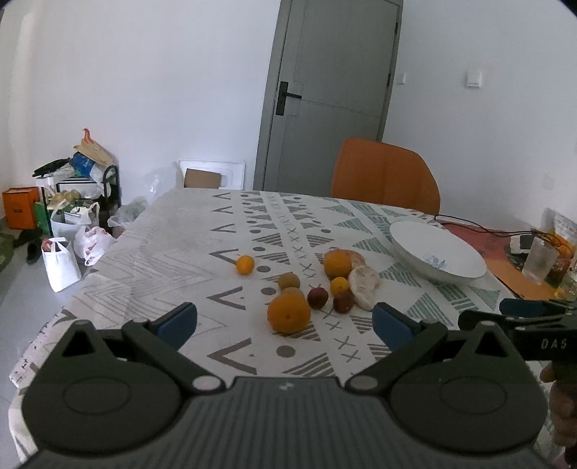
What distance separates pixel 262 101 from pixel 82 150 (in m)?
1.304

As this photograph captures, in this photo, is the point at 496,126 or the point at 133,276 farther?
the point at 496,126

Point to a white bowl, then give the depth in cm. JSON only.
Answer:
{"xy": [435, 253], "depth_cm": 48.0}

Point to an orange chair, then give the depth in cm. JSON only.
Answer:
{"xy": [384, 177], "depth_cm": 97.0}

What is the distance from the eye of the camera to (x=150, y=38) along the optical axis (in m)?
1.239

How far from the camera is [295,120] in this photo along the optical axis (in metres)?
1.691

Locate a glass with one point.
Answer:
(539, 261)

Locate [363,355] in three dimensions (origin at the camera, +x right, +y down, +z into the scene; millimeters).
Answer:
(79, 116, 250)

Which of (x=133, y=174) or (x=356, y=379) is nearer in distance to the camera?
(x=356, y=379)

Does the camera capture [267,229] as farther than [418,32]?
No

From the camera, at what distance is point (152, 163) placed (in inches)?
65.66

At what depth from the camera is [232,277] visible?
0.339 m

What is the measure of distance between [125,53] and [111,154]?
751 mm

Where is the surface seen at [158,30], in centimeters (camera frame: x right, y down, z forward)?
(-85.4, -141.6, 122.1)

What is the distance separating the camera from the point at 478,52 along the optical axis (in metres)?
0.805

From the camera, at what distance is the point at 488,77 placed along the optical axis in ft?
2.613

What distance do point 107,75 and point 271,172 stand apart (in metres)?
1.431

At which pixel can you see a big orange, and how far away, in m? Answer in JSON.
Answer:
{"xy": [289, 313], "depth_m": 0.258}

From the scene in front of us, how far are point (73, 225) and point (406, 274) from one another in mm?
1726

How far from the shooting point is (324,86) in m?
1.598

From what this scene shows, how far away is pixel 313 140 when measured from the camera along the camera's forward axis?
5.813 ft
